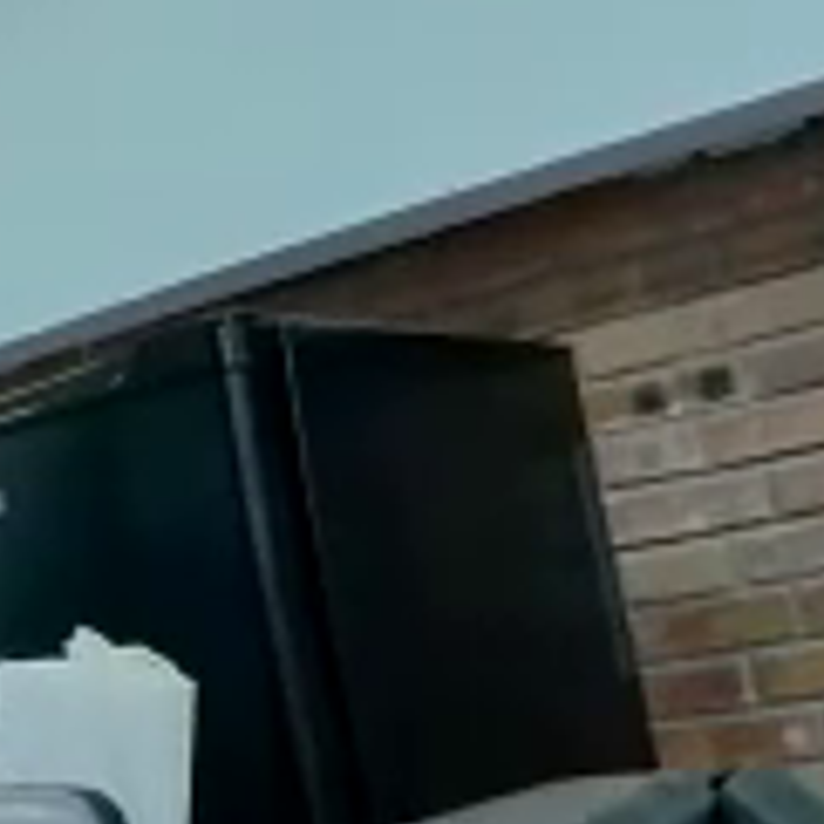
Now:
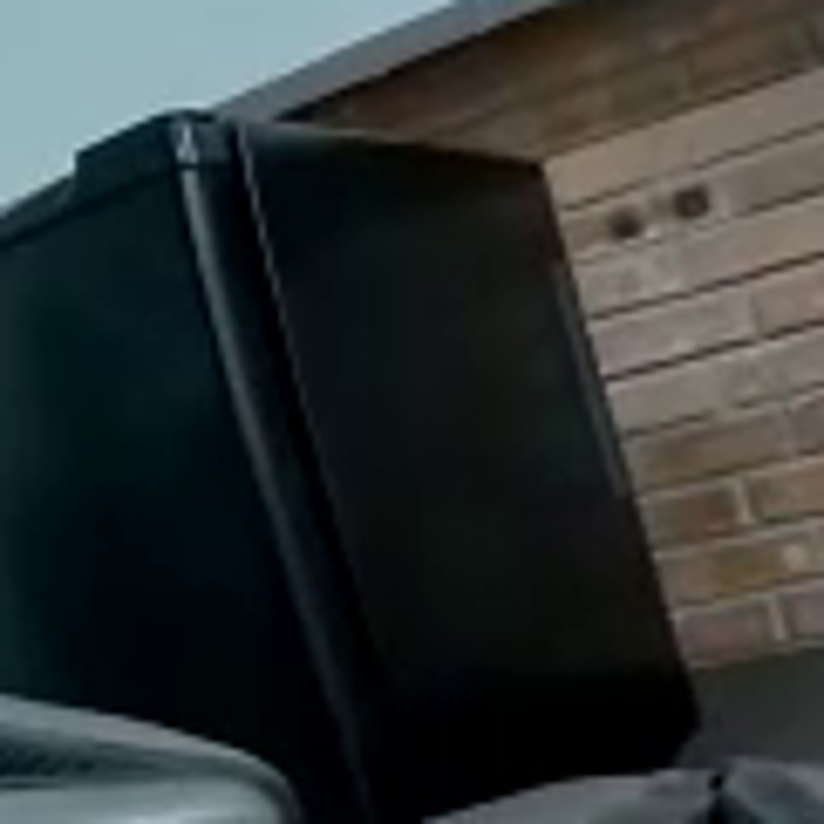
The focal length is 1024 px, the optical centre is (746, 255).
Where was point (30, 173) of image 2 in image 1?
[80, 298]
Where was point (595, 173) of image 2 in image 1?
[622, 348]
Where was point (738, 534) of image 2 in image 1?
[741, 711]
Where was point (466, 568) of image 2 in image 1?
[469, 750]
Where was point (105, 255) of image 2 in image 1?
[151, 440]
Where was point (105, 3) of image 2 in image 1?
[166, 143]
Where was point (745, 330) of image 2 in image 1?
[761, 510]
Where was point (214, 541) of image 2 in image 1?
[234, 715]
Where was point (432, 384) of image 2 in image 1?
[450, 571]
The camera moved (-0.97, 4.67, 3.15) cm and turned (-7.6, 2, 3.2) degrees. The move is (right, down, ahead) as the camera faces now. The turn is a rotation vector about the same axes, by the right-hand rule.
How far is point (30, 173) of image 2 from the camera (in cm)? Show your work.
Match in image 1: (80, 298)
Lens distortion: too large to triangulate
Depth: about 102.9 cm
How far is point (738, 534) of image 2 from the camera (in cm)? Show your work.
Match in image 1: (741, 711)
Lens distortion: too large to triangulate
Depth: about 98.2 cm
